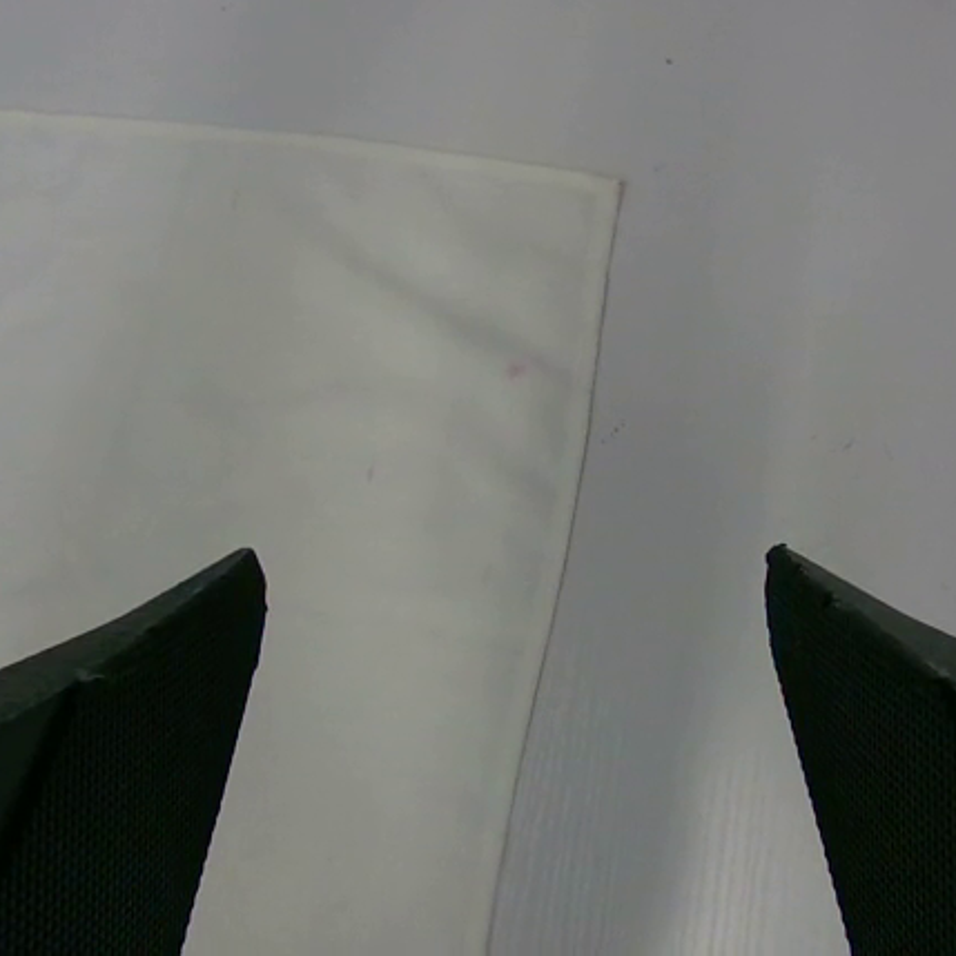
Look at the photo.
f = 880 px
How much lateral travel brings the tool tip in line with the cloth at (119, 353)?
Roughly 208mm to the left for the cloth.
